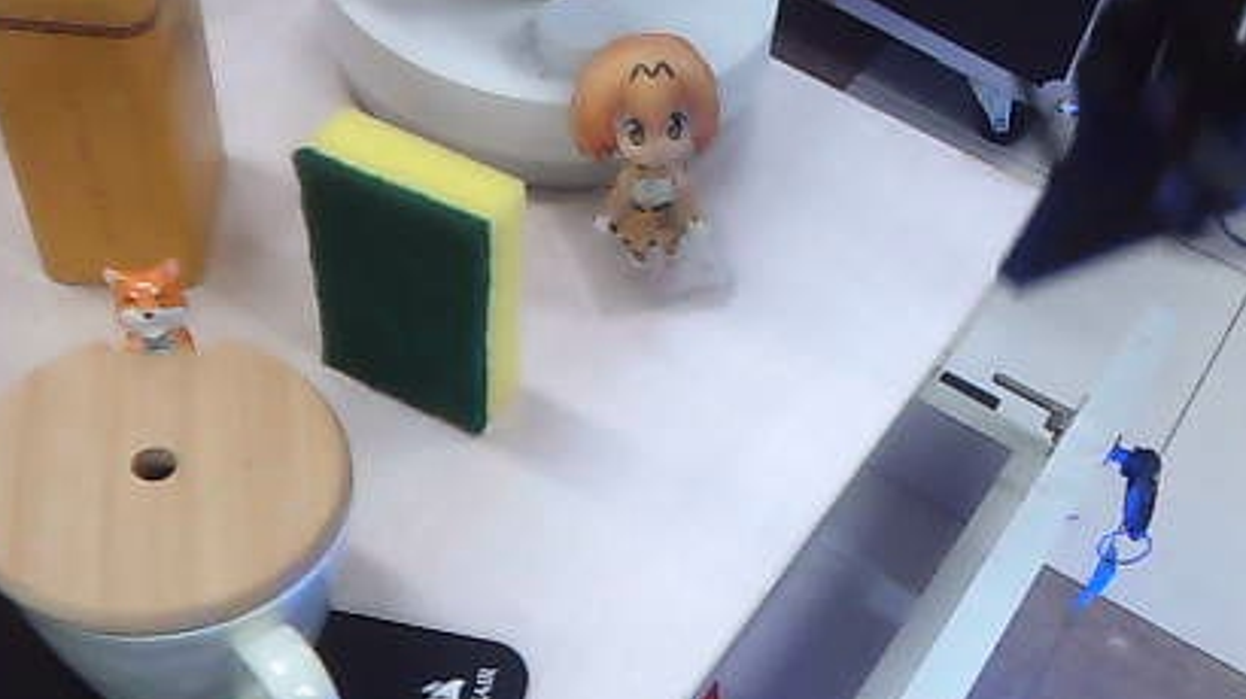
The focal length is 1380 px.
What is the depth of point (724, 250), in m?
0.598
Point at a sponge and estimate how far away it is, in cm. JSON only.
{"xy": [414, 223], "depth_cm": 45.3}
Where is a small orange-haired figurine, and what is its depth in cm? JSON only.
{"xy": [645, 92], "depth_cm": 51.1}
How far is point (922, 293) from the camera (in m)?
0.598
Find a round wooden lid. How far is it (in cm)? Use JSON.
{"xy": [150, 490], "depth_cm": 38.7}
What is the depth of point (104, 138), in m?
0.487
